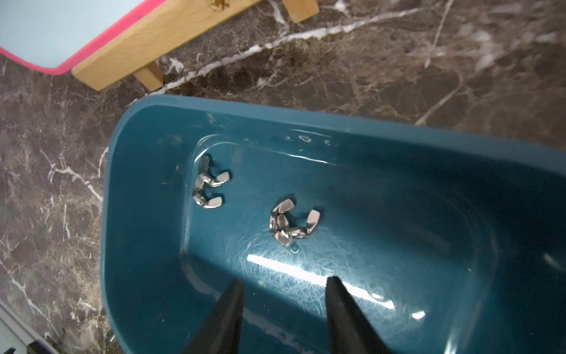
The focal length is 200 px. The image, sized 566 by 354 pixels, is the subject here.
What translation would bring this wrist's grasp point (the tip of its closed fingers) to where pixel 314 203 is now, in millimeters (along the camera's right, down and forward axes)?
(24, -33, 49)

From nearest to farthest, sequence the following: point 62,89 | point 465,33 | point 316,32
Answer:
point 465,33 < point 316,32 < point 62,89

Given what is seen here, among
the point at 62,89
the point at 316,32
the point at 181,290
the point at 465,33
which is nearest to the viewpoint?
the point at 465,33

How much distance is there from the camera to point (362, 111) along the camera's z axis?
0.13 m

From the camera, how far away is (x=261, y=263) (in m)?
0.16

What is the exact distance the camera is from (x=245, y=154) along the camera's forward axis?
0.16 m

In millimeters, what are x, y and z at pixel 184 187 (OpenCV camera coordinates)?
(-88, 9, 183)

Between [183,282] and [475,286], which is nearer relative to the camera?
[475,286]

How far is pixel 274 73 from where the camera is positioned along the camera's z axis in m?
0.15

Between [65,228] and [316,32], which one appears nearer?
[316,32]

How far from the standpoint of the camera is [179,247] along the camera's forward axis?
7.46 inches

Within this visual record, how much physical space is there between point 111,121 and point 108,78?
107 mm

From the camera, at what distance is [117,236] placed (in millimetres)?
144

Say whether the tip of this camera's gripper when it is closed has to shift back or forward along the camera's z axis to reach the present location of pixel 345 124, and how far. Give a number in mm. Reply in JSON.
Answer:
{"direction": "back", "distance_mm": 21}

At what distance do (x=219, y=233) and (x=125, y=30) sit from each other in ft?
0.50

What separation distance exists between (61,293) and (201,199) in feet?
1.11

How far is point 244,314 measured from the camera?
0.17 metres

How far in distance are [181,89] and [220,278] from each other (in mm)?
170

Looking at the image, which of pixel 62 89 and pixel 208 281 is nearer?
pixel 208 281

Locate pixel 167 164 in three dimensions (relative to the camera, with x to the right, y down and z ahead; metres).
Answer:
(-0.093, -0.010, 0.162)

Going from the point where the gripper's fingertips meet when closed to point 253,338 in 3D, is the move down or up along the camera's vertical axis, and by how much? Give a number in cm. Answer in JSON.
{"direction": "down", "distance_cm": 6.8}

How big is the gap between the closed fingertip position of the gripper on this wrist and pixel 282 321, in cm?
8.5

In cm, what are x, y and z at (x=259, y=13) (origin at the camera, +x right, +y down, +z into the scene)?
(-1.7, -12.1, 15.6)

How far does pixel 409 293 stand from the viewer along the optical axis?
0.12 meters

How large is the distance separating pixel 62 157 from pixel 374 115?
1.329 feet

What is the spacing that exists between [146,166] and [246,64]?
0.357ft

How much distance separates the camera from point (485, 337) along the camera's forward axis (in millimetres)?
105
